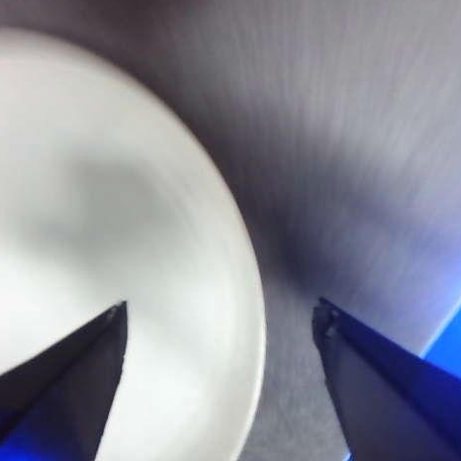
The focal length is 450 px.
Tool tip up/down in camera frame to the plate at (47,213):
up
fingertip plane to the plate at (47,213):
4.5 centimetres
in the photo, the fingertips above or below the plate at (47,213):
below
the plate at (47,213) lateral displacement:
left: 6.5 centimetres
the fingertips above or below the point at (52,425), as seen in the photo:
above
